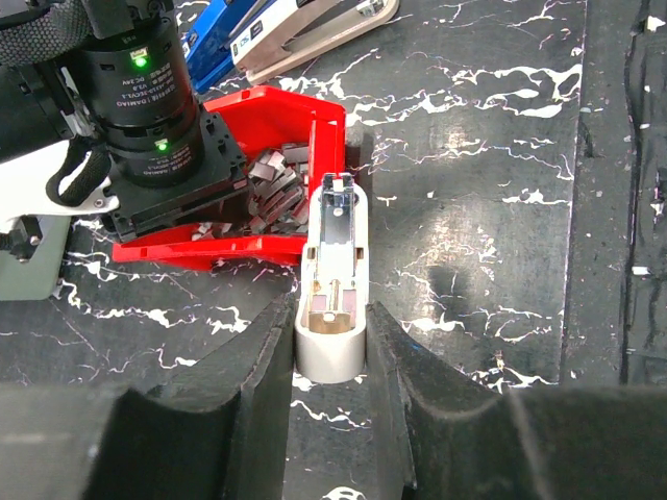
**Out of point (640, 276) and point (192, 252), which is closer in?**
point (640, 276)

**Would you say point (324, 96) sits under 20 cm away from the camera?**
No

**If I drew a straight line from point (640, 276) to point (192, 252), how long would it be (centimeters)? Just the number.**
30.1

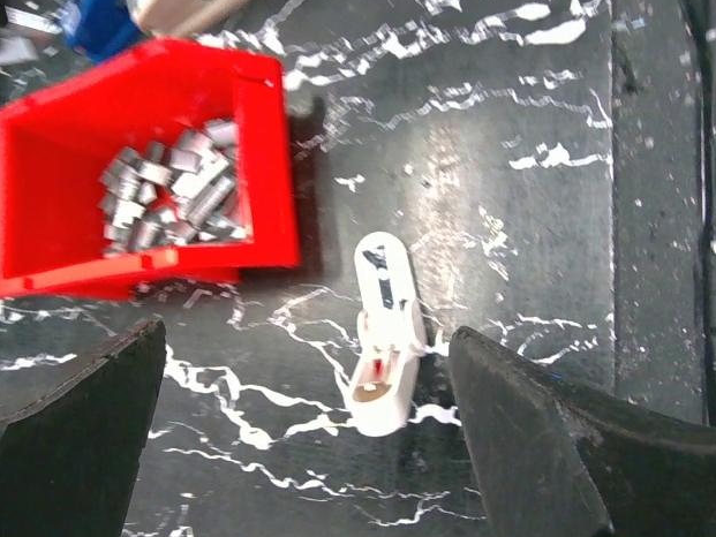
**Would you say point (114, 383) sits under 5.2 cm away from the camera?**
No

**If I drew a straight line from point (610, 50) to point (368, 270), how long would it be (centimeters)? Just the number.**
15.9

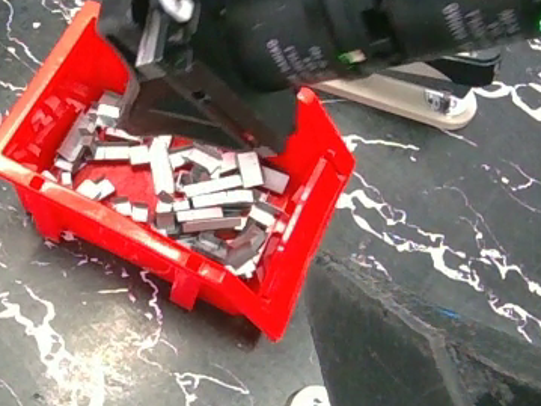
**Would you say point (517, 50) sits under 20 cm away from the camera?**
No

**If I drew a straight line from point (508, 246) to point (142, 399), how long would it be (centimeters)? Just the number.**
24.1

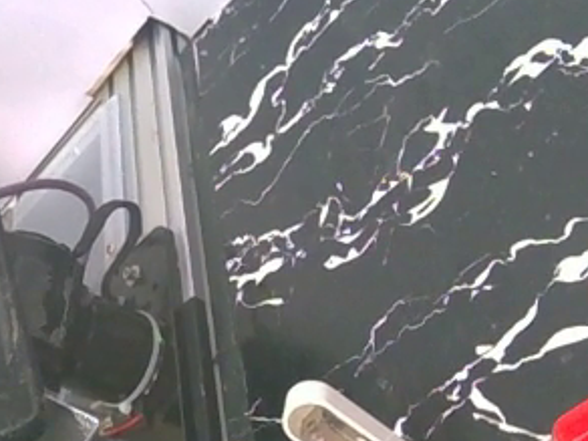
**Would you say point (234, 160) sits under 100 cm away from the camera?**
Yes

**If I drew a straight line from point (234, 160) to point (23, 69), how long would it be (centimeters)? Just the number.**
26.9

